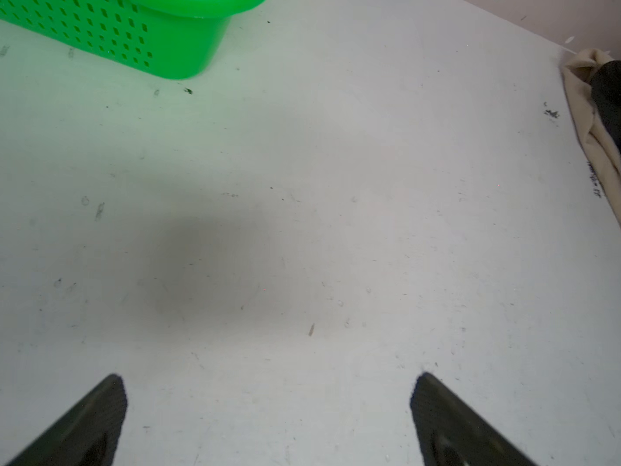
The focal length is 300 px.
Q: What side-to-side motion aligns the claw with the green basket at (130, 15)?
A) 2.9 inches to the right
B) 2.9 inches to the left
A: B
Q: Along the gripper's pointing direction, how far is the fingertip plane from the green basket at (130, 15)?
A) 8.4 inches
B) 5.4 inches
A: B
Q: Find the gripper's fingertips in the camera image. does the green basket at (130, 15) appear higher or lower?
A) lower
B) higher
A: B
